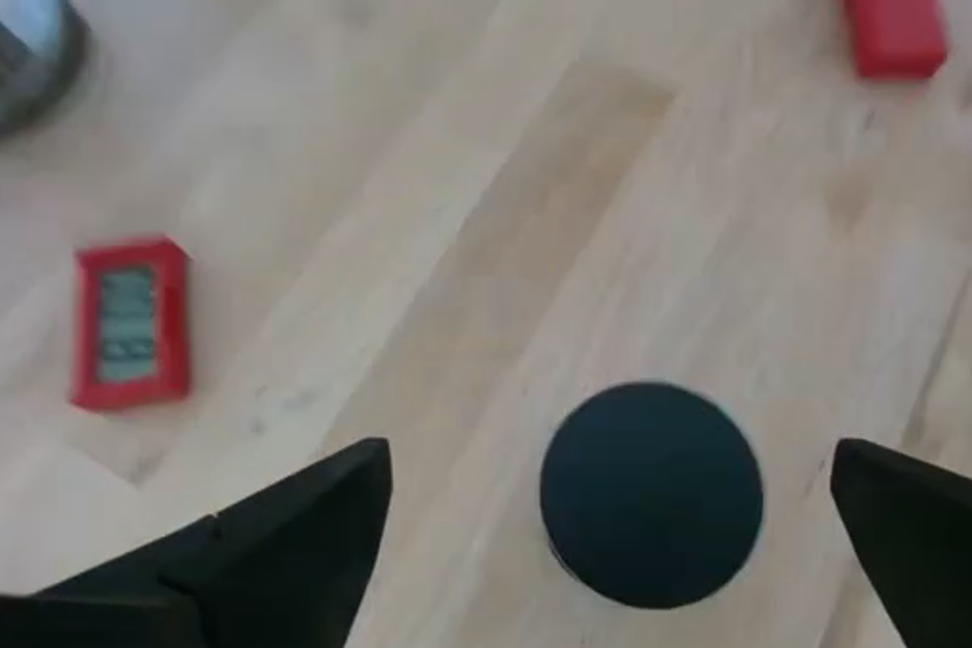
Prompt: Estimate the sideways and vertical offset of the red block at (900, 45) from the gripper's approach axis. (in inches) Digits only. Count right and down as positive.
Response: 5.2, -3.5

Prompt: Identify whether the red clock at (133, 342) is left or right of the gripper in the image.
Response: left

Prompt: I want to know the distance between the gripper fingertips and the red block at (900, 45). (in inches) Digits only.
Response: 9.6

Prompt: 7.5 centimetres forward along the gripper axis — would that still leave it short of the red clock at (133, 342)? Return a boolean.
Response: true

